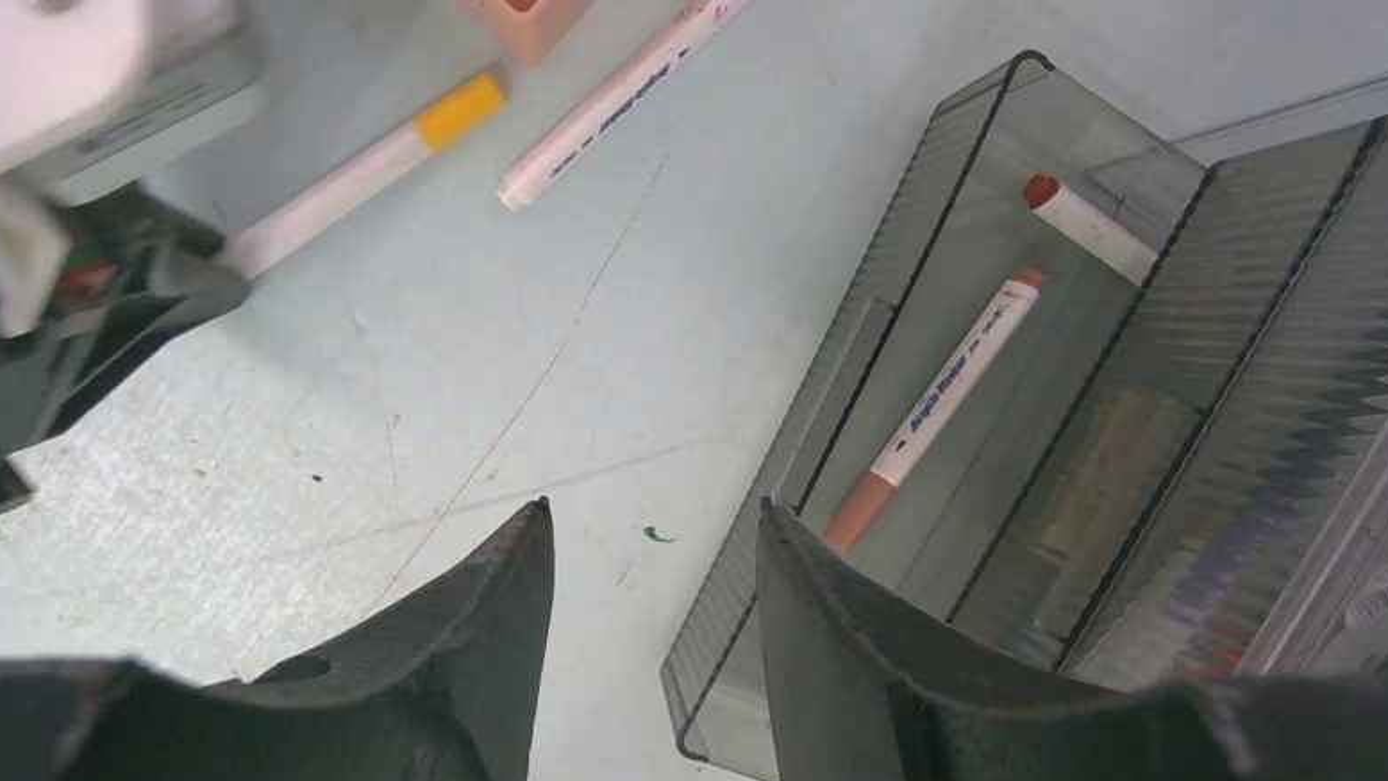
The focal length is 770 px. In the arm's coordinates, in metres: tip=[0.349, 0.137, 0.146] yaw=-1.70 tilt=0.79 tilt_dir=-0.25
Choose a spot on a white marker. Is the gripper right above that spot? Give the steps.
White marker: pixel (679, 43)
Spot straight below the gripper: (611, 436)
Offset right in the picture ≈ 0.023 m
Offset up in the picture ≈ 0.138 m
Picture right, in the arm's axes = (cos(yaw), sin(yaw)) = (cos(-1.70), sin(-1.70)) = (-0.129, -0.992)
Picture up, in the arm's axes = (-sin(yaw), cos(yaw)) = (0.992, -0.129)
Move = offset right × picture right + offset up × picture up = 0.023 × (-0.129, -0.992) + 0.138 × (0.992, -0.129) = (0.134, -0.041) m
New position = tip + move = (0.349, 0.137) + (0.134, -0.041) = (0.483, 0.096) m
Length of the move = √(0.134² + (-0.041)²) = 0.140 m
Lined up (within 0.02 m)? 0.140 ≥ 0.02, so no
